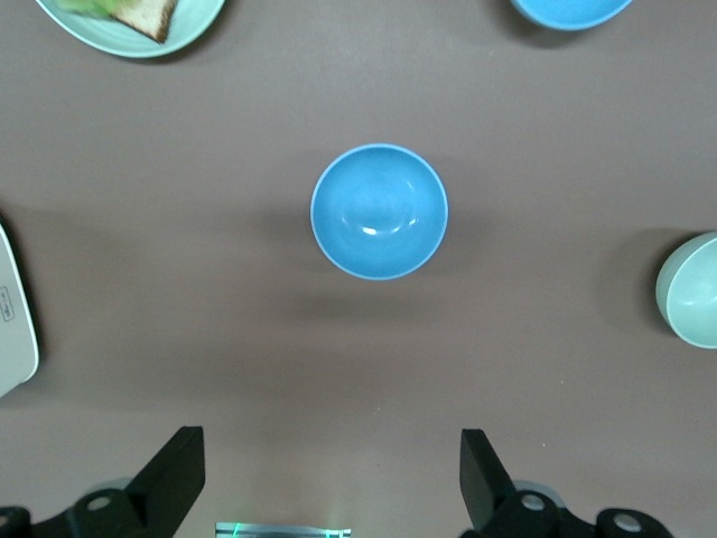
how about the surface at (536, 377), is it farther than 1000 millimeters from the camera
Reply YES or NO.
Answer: NO
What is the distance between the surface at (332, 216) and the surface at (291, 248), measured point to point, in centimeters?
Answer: 6.6 centimeters
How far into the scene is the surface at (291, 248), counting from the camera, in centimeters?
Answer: 48.8 centimeters
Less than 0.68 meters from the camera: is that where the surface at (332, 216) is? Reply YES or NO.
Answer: YES
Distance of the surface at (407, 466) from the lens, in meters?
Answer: 0.591 meters
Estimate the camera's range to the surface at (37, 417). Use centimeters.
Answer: 56.3 centimeters
